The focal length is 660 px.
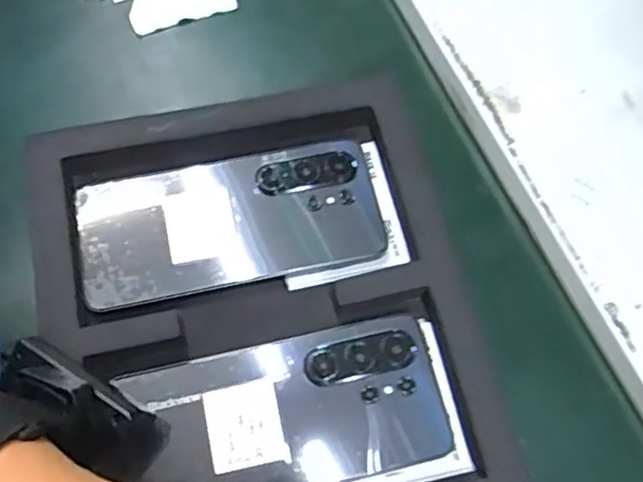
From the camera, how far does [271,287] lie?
375 mm

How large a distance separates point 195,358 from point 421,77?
230 mm

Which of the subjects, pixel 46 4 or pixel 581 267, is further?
pixel 46 4

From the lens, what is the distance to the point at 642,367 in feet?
1.166

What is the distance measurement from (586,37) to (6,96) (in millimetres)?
383

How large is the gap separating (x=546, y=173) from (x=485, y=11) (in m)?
0.124

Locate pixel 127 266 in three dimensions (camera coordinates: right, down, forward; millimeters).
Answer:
(-107, 14, 367)

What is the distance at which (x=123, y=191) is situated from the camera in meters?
0.383

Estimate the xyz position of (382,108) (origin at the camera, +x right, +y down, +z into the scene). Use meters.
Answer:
(0.037, -0.081, 0.406)

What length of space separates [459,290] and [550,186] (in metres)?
0.089

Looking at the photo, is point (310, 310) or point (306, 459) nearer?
point (306, 459)

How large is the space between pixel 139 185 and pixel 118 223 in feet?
0.084

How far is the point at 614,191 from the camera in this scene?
40.0cm

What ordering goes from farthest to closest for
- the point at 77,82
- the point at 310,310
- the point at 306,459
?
1. the point at 77,82
2. the point at 310,310
3. the point at 306,459

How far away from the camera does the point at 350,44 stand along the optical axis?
442mm

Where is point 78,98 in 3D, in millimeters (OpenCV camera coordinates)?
(-157, -93, 431)

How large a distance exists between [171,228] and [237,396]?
0.101 meters

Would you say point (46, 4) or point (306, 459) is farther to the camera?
point (46, 4)

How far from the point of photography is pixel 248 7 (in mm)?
464

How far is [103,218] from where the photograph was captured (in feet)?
1.236

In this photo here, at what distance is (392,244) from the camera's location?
38.3 cm

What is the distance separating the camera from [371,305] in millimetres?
368

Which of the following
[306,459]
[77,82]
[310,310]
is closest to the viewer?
[306,459]
